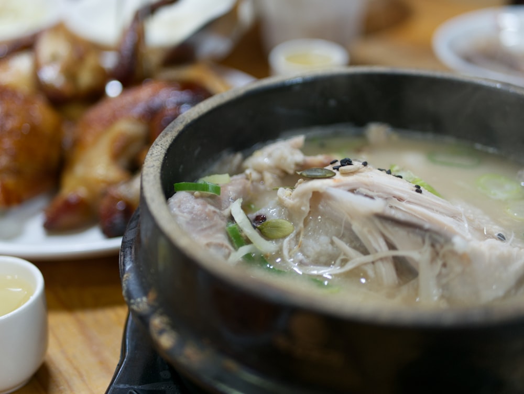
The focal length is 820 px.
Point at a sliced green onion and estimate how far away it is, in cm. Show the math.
Location: (250, 229)
Endpoints: (231, 204), (270, 252)
Apparent size = √((270 − 231)² + (252 − 204)²) = 62 px
Real size ≈ 2.5 cm
Distance = focal length × real size ÷ apparent size = 820 × 2.5 ÷ 62 = 33.1 cm
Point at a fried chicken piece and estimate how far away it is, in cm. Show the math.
Location: (113, 150)
Endpoints: (48, 230), (170, 82)
Apparent size = √((170 − 48)² + (230 − 82)²) = 192 px
Real size ≈ 11.4 cm
Distance = focal length × real size ÷ apparent size = 820 × 11.4 ÷ 192 = 48.7 cm
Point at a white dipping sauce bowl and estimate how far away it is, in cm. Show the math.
Location: (306, 56)
Endpoints: (269, 60), (347, 53)
Apparent size = √((347 − 269)² + (60 − 53)²) = 78 px
Real size ≈ 5.8 cm
Distance = focal length × real size ÷ apparent size = 820 × 5.8 ÷ 78 = 61.0 cm
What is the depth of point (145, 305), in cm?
31.4
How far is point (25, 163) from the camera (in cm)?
48.9
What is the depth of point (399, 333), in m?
0.279
